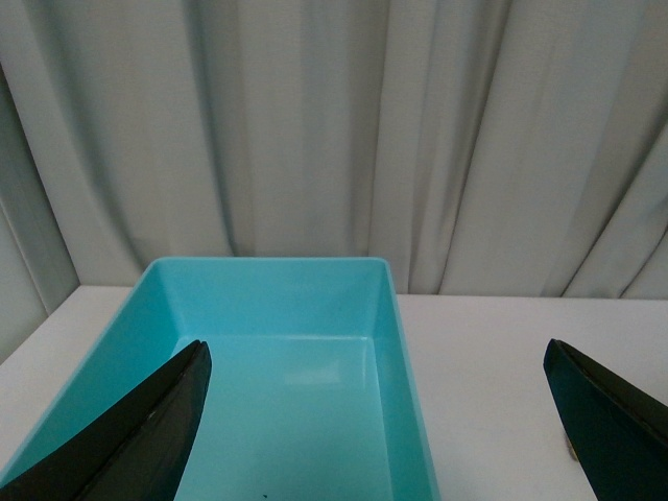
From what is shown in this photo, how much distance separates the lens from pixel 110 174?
46.7 centimetres

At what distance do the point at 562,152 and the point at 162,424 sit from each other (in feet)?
1.472

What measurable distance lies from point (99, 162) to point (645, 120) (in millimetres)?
572

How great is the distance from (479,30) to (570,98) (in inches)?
4.15

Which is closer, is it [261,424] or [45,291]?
[261,424]

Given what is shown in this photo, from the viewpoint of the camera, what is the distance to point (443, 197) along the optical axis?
18.23 inches

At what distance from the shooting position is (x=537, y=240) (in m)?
0.481

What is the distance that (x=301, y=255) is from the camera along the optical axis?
1.652 feet

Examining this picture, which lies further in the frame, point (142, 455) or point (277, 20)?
point (277, 20)

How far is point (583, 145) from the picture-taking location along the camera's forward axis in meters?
0.410

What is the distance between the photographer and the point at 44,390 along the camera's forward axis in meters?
0.411

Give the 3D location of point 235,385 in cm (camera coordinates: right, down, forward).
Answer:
(-9.7, 12.7, 41.0)

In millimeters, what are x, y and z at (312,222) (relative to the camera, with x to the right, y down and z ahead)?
(-24, -38, 478)

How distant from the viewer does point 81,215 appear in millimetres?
486

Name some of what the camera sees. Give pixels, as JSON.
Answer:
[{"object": "empty turquoise bin", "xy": [271, 296]}]

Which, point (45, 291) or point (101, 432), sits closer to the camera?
point (101, 432)

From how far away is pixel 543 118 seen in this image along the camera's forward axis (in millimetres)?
396

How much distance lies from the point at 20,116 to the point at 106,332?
265 mm
